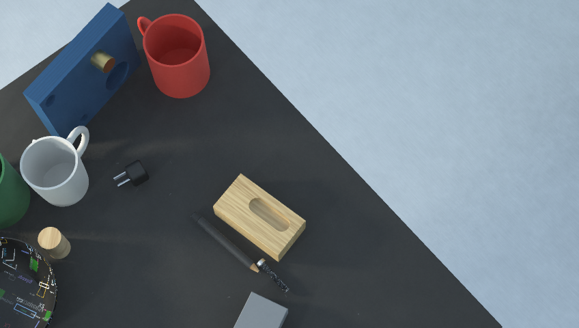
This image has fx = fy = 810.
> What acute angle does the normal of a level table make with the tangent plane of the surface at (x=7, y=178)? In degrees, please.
0°.
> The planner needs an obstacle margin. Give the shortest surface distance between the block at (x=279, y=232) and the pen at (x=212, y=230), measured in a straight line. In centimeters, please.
1.5 cm.
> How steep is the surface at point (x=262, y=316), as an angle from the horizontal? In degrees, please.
0°.
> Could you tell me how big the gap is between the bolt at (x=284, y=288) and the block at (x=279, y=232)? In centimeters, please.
0.9 cm.
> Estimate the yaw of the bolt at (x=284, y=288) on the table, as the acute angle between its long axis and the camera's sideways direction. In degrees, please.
47°.
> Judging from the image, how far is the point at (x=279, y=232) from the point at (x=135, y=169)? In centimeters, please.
21.3 cm.
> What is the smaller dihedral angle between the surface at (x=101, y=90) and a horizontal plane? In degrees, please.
90°.
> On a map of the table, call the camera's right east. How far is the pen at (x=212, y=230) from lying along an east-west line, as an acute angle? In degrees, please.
42°.
